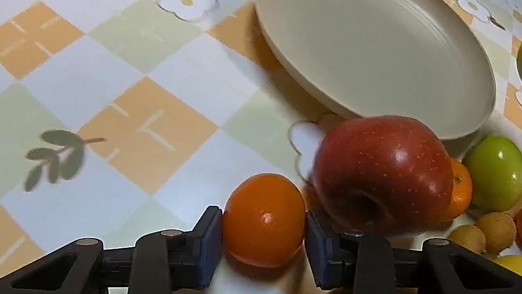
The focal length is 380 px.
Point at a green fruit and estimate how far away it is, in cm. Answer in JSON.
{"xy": [495, 164], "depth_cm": 19.5}
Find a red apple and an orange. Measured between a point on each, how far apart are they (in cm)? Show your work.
Red apple: pixel (381, 176), depth ≈ 15.5 cm
Orange: pixel (264, 215), depth ≈ 14.3 cm
Gap across the image ≈ 5.1 cm
Depth gap = 15.5 - 14.3 = 1.2 cm
Straight-line distance = √(gap across the image² + depth gap²) = √(5.1² + 1.2²) = 5.2 cm
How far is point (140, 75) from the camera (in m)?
0.219
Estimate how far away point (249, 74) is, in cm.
23.9
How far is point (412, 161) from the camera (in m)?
0.155
